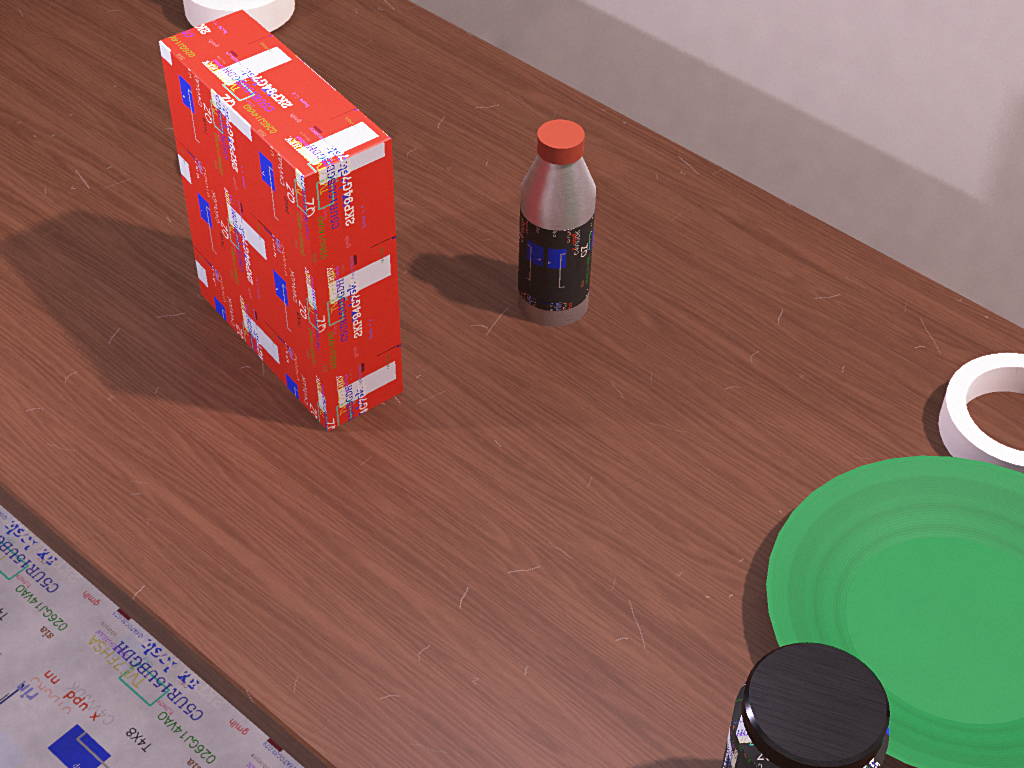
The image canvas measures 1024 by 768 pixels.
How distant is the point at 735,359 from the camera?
1.099 metres

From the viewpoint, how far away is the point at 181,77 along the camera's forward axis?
977mm

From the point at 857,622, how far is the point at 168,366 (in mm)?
479

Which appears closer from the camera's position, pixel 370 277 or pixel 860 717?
pixel 860 717

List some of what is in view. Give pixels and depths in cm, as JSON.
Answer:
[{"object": "box", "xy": [288, 214], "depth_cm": 93.6}]

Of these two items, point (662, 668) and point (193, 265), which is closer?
point (662, 668)

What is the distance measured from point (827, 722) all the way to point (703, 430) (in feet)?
1.047

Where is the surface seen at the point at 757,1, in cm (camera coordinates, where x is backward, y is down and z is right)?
(-148.7, -35.2, 22.6)

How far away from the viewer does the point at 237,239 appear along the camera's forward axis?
3.360 feet

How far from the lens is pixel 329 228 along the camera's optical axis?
0.932 metres

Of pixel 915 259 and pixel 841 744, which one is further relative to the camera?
pixel 915 259

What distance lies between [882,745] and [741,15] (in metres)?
0.899

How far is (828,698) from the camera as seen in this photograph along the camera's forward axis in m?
0.772

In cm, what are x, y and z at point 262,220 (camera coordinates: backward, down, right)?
(-97.4, -9.8, -15.0)

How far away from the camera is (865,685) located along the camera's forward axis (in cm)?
77.8

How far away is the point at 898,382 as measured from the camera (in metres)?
1.087

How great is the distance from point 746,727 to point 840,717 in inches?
1.75

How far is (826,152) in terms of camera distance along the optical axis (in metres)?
1.531
